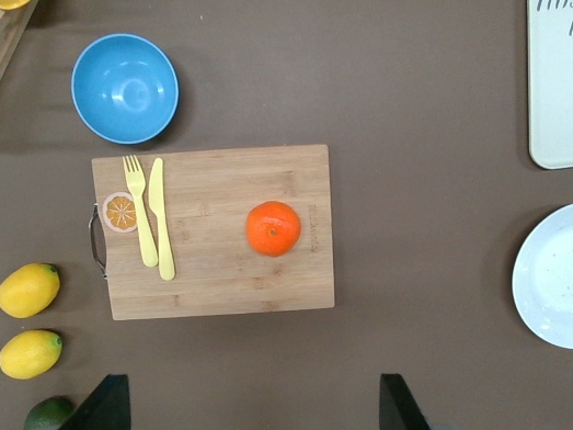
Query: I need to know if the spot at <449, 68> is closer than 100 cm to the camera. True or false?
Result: True
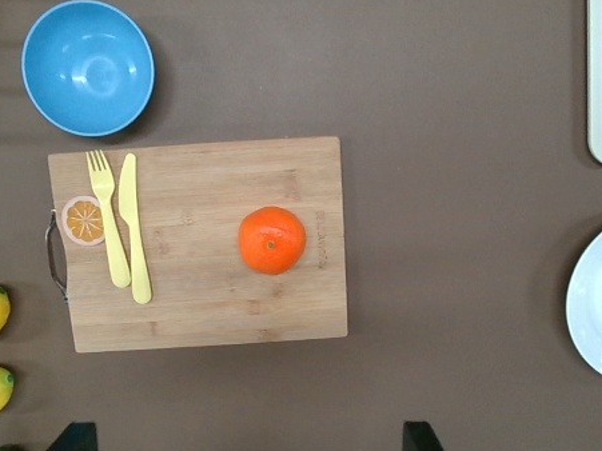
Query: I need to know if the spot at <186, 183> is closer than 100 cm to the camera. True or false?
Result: True
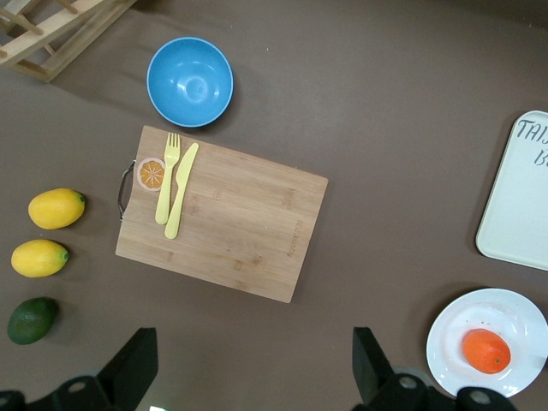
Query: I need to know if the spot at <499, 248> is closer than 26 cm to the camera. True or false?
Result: False
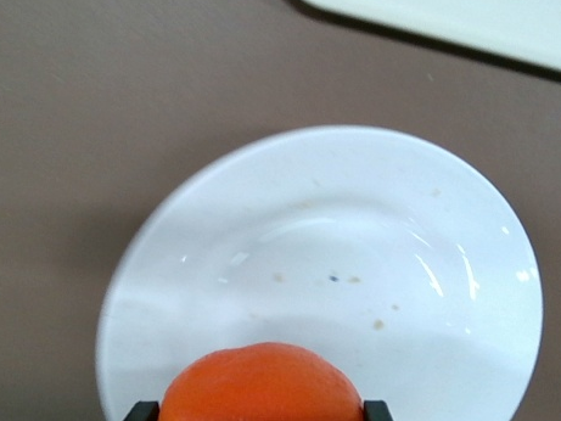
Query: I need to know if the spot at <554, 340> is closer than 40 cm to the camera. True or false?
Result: True
